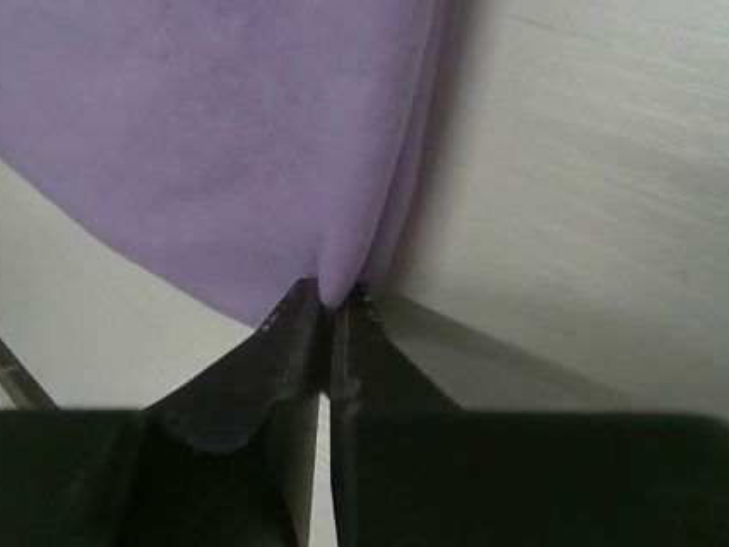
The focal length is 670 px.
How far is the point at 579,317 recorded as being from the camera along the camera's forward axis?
11.4 centimetres

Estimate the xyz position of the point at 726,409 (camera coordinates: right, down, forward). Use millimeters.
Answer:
(54, 20, 101)

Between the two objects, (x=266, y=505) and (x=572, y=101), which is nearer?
(x=266, y=505)

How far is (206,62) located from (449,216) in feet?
0.24

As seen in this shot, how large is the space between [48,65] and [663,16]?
0.651 ft

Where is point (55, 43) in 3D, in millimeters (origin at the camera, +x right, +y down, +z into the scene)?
(-101, -75, 211)

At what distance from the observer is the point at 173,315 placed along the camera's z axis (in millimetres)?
213

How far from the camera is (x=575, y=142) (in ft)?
0.34

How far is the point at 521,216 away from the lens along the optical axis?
115mm

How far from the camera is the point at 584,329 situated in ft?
0.37

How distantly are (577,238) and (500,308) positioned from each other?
21 millimetres

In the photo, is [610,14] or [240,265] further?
[240,265]

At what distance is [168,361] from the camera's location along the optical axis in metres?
0.22

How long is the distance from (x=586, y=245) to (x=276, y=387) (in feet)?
0.18

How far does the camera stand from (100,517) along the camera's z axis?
33 mm

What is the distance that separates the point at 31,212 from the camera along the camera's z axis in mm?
275

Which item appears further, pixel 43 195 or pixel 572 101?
pixel 43 195

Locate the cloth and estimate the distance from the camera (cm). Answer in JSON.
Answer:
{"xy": [171, 33], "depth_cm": 16.3}
